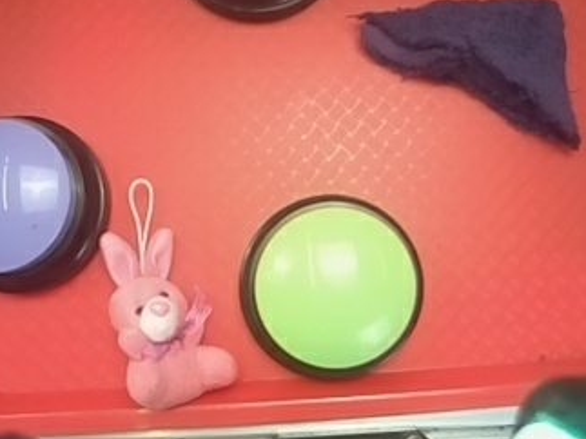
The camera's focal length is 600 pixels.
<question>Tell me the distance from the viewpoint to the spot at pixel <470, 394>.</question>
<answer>roughly 28.0 cm</answer>
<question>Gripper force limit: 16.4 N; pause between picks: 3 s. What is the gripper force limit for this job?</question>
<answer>16.4 N</answer>
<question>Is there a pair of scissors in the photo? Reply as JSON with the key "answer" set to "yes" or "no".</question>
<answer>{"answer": "no"}</answer>
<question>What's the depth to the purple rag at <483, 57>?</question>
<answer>roughly 30.0 cm</answer>
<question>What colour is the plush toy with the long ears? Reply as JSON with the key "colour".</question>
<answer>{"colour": "pink"}</answer>
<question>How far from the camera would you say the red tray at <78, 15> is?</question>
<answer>roughly 32.0 cm</answer>
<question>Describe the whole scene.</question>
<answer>A red surface with a textured pattern holds a pink plush rabbit with a white hanging loop, next to a round button with a green top and a black rim. A blue-topped round button is partly visible at the left, and a dark purple cloth lies at the upper right. Part of another dark round object shows at the top edge.</answer>
